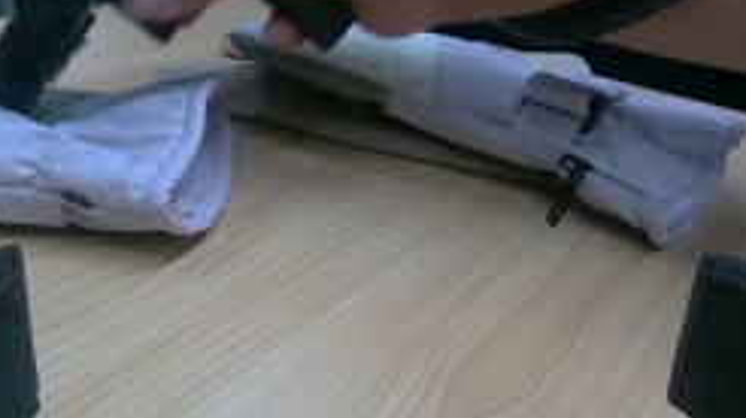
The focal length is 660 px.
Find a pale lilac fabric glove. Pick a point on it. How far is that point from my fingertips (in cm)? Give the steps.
Where the fingertips would meet: at (347, 295), depth ≈ 11.4 cm
Pale lilac fabric glove: at (632, 143), depth ≈ 26.8 cm
Forward = object depth - fingertip depth = 26.8 - 11.4 = 15.4 cm
Right of the fingertips ≈ 13.0 cm
Down from the fingertips ≈ -5.2 cm
Distance = √(forward² + right² + down²) = √(15.4² + 13.0² + (-5.2)²) = 20.8 cm
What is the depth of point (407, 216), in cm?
27.5
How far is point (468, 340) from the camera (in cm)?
20.8
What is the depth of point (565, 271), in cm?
24.5
